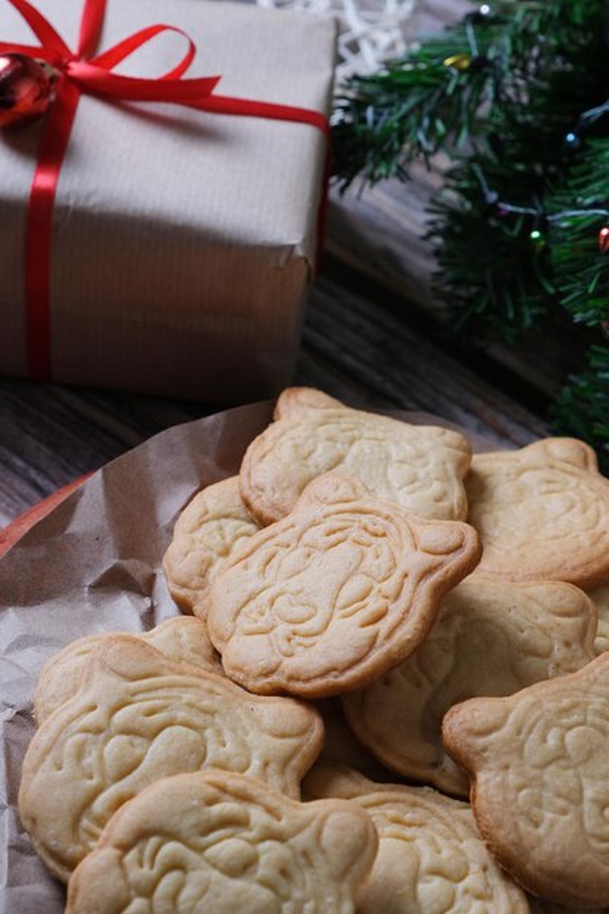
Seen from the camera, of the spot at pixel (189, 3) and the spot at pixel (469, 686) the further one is the spot at pixel (189, 3).
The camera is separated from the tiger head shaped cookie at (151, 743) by 43 cm.
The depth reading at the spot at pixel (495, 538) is 50 cm.
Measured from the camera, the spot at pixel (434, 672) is 46 cm away.
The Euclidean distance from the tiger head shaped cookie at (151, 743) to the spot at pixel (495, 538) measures 12 cm.
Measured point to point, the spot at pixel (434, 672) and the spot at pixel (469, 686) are 1 cm apart.
